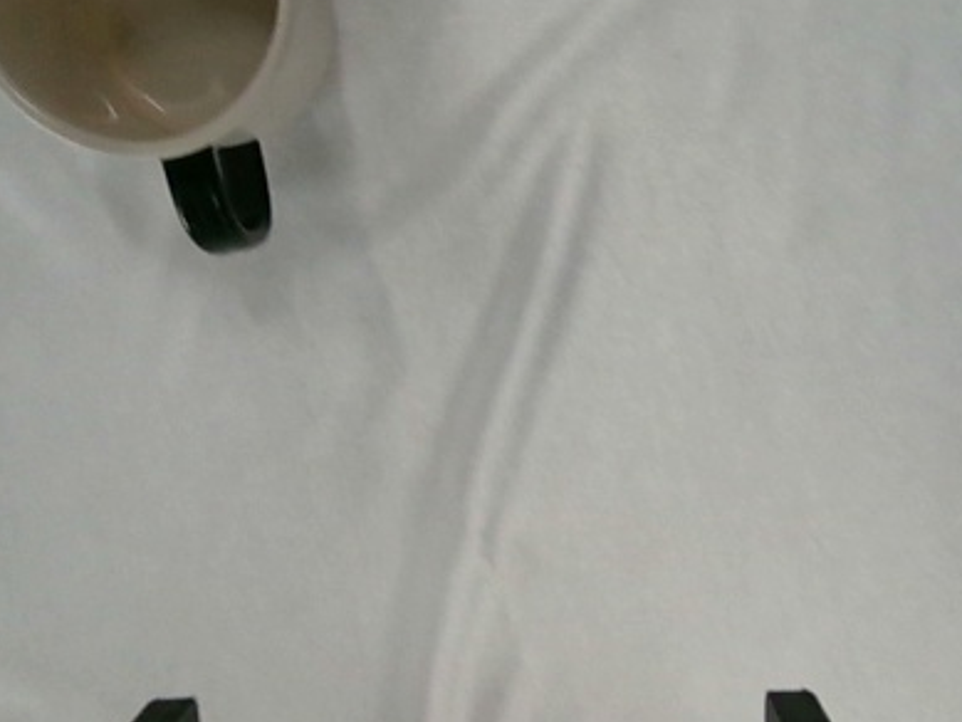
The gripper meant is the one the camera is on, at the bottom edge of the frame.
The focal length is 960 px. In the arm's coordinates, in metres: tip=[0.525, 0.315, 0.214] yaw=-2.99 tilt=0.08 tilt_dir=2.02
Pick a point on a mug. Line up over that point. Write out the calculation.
Mug: pixel (144, 3)
Spot straight below the gripper: (503, 406)
Error right in the image: about -0.125 m
Error up in the image: about 0.151 m
Image right, in the arm's axes = (cos(yaw), sin(yaw)) = (cos(-2.99), sin(-2.99)) = (-0.989, -0.151)
Image up, in the arm's axes = (-sin(yaw), cos(yaw)) = (0.151, -0.989)
Move = error right * image right + error up * image up = -0.125 * (-0.989, -0.151) + 0.151 * (0.151, -0.989) = (0.146, -0.130) m
Target = tip + move = (0.525, 0.315) + (0.146, -0.130) = (0.671, 0.185) m
Length of the move = sqrt(0.146^2 + (-0.130)^2) = 0.195 m
Lined up to begin with (within 0.02 m)? 0.195 >= 0.02, so no
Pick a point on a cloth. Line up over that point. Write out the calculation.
Cloth: pixel (755, 300)
Spot straight below the gripper: (503, 406)
Error right in the image: about 0.098 m
Error up in the image: about 0.041 m
Image right, in the arm's axes = (cos(yaw), sin(yaw)) = (cos(-2.99), sin(-2.99)) = (-0.989, -0.151)
Image up, in the arm's axes = (-sin(yaw), cos(yaw)) = (0.151, -0.989)
Move = error right * image right + error up * image up = 0.098 * (-0.989, -0.151) + 0.041 * (0.151, -0.989) = (-0.091, -0.055) m
Target = tip + move = (0.525, 0.315) + (-0.091, -0.055) = (0.434, 0.260) m
Length of the move = sqrt((-0.091)^2 + (-0.055)^2) = 0.106 m
Lined up to begin with (within 0.02 m)? 0.106 >= 0.02, so no
